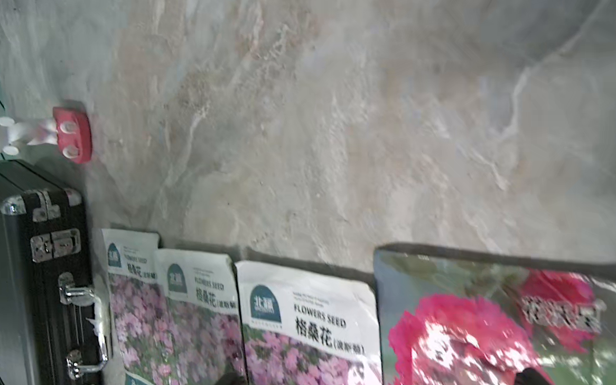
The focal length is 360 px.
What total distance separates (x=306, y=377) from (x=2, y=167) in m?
0.495

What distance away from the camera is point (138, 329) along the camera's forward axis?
394 mm

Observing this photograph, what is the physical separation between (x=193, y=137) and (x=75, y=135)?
0.652 ft

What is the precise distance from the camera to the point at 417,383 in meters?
0.174

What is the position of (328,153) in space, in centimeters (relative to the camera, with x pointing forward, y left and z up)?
(19.6, -1.3, 2.0)

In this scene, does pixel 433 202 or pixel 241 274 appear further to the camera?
pixel 241 274

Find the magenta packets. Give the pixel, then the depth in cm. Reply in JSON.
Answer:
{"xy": [486, 367], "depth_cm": 14.7}

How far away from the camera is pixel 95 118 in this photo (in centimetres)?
40.3

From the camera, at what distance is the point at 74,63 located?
42.0 centimetres

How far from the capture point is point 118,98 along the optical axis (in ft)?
1.188

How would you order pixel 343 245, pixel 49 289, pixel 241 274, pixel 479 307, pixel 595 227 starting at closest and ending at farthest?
1. pixel 595 227
2. pixel 479 307
3. pixel 343 245
4. pixel 241 274
5. pixel 49 289

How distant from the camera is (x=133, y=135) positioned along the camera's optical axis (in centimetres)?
35.2

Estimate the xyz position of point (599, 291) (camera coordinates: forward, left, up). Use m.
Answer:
(0.114, -0.106, -0.034)

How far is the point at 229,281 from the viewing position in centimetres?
27.2

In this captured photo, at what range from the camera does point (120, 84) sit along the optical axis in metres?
0.355

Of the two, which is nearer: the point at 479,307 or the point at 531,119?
the point at 531,119

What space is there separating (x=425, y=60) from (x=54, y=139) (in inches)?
17.16

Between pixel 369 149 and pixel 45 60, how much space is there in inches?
18.31
